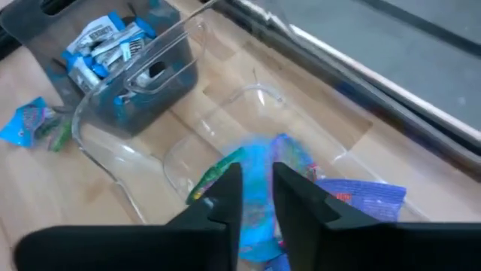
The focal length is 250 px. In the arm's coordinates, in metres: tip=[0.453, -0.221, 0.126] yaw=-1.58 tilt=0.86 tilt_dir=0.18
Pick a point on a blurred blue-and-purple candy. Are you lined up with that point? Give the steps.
Blurred blue-and-purple candy: pixel (259, 187)
Going straight down, the gripper lands at: (280, 216)
Gap right in the picture ≈ -0.014 m
Gap up in the picture ≈ 0.021 m
Picture right, in the arm's axes = (cos(yaw), sin(yaw)) = (cos(-1.58), sin(-1.58)) = (-0.009, -1.000)
Picture up, in the arm's axes = (-sin(yaw), cos(yaw)) = (1.000, -0.009)
Move = gap right × picture right + gap up × picture up = -0.014 × (-0.009, -1.000) + 0.021 × (1.000, -0.009) = (0.021, 0.014) m
Target = tip + move = (0.453, -0.221) + (0.021, 0.014) = (0.474, -0.207) m
Distance to move = √(0.021² + 0.014²) = 0.025 m
Lined up (within 0.02 m)? 0.025 ≥ 0.02, so no
